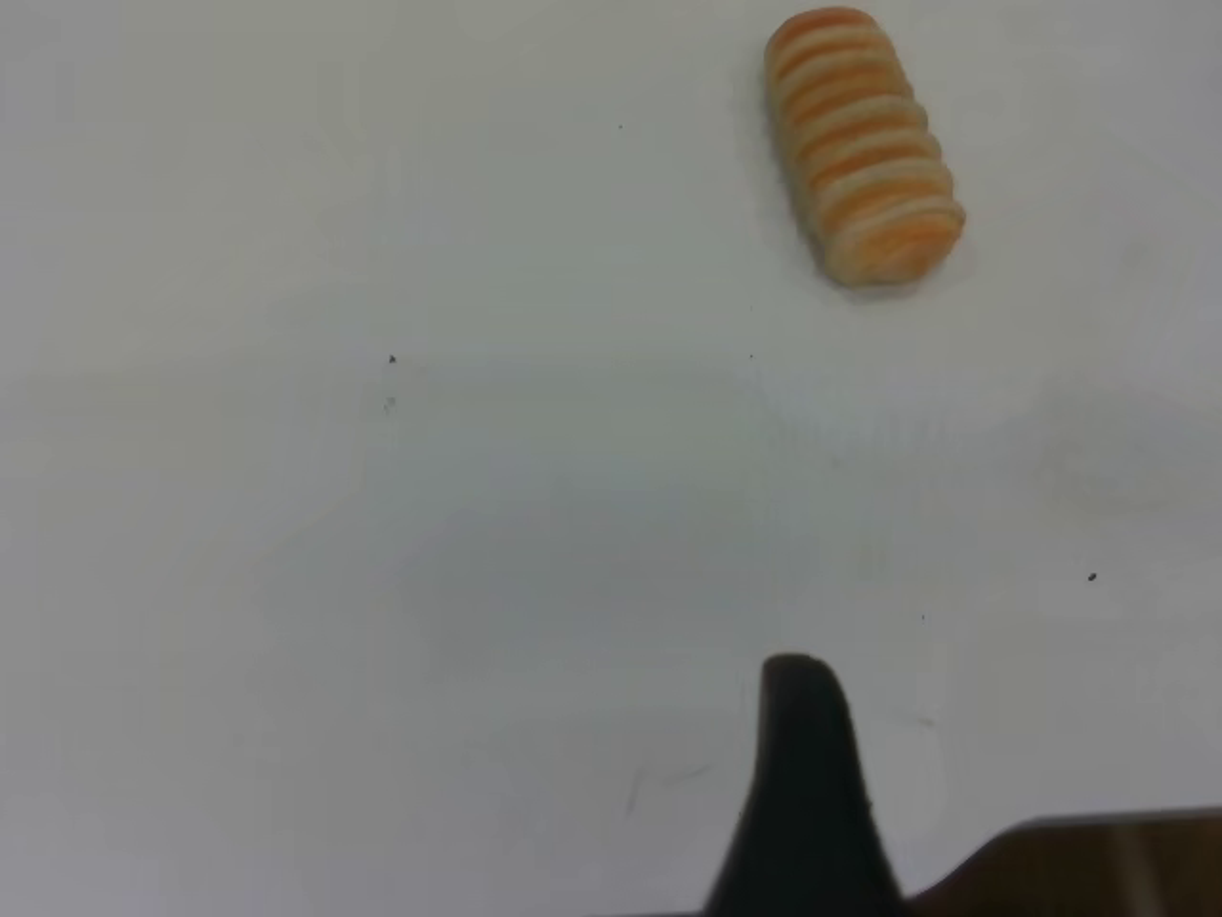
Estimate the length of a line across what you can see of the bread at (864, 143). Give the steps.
Real size ~ 6.3 cm
Edge pixels: (789, 172), (926, 121)
Apparent size = sqrt((926 - 789)**2 + (172 - 121)**2) = 146 px
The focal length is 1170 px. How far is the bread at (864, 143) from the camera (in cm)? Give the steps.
Distance from the camera = focal length * real size / apparent size = 1170 * 6.3 / 146 = 50.5 cm
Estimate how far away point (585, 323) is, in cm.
51.9
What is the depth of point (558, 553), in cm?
46.4
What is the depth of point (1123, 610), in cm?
45.3
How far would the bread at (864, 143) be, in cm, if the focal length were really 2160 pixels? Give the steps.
Distance from the camera = focal length * real size / apparent size = 2160 * 6.3 / 146 = 93.2 cm
